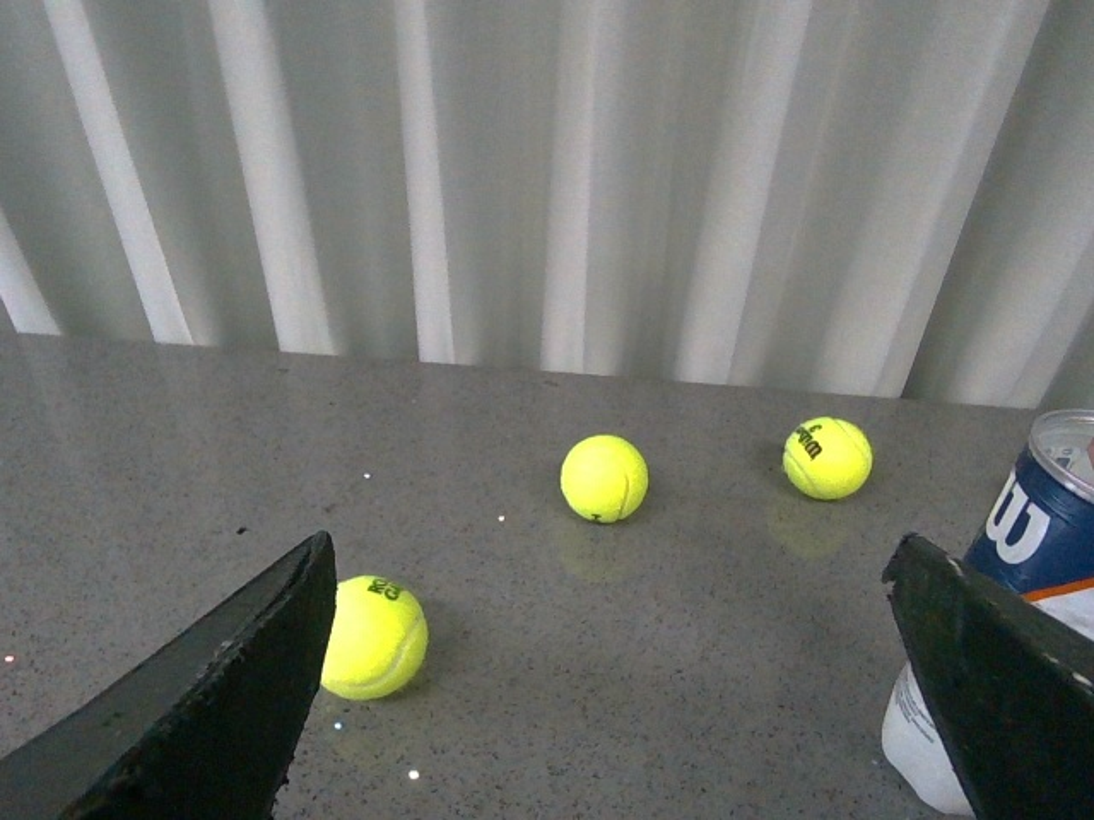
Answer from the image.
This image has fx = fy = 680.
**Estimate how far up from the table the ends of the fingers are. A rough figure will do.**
27cm

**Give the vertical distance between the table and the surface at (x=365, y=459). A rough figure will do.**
0cm

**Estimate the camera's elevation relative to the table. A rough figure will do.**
34cm

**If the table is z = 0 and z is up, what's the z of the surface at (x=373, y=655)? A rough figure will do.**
4cm

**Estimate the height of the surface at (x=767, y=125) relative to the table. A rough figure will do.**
26cm

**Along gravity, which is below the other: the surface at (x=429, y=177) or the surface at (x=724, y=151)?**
the surface at (x=429, y=177)

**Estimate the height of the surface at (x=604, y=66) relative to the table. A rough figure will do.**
30cm

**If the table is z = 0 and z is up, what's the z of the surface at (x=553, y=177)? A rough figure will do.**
21cm

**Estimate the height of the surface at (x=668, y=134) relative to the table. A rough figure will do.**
25cm

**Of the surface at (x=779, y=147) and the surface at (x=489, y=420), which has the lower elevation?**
the surface at (x=489, y=420)

